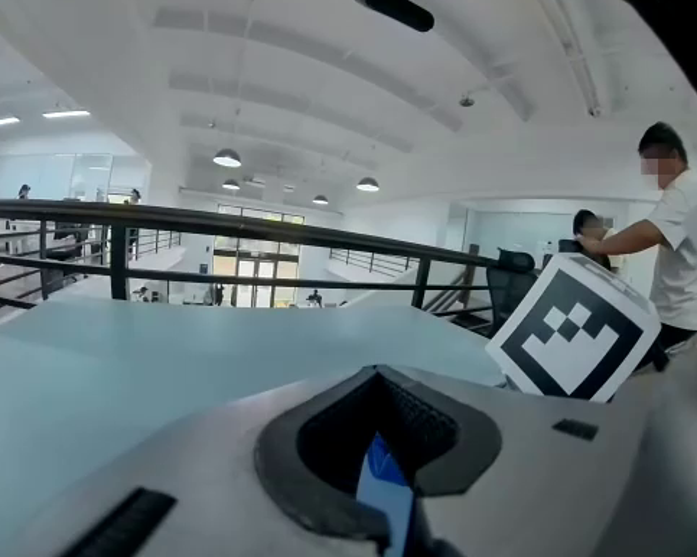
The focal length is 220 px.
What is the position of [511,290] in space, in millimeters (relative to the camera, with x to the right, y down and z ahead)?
(1175, 102, 1399)

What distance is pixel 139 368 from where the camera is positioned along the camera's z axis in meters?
0.231

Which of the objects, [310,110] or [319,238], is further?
[310,110]

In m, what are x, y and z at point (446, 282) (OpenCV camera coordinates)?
(1.571, 0.069, 3.373)

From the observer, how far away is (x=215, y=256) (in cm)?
593.7

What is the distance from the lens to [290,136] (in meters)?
4.517

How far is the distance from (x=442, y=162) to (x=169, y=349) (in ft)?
18.291

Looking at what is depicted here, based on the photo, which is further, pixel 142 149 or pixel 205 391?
pixel 142 149

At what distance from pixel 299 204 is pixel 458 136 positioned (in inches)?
193.32

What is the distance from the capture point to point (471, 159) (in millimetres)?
3936

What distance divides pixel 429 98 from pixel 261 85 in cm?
303.9

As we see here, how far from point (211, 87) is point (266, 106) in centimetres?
114.0

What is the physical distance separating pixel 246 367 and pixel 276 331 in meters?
0.160

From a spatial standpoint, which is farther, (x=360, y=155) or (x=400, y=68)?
(x=360, y=155)

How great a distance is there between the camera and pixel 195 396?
0.757 ft

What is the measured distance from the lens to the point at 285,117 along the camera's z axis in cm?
382.8

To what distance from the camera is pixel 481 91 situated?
100.50 inches

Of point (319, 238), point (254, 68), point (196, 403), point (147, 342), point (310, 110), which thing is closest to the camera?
point (196, 403)

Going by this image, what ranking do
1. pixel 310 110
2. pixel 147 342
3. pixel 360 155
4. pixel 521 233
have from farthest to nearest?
pixel 360 155
pixel 521 233
pixel 310 110
pixel 147 342

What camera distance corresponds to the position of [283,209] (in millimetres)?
6516

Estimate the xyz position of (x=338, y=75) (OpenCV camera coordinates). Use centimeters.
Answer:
(-9.3, -334.1, 275.1)

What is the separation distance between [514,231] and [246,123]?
6609 millimetres

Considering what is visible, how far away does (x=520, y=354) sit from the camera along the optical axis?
96 millimetres
